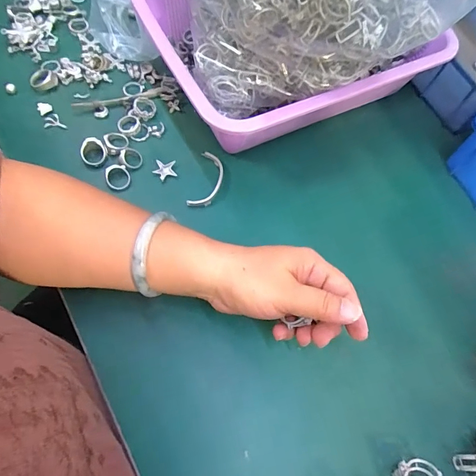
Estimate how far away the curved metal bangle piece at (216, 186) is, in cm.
38.2
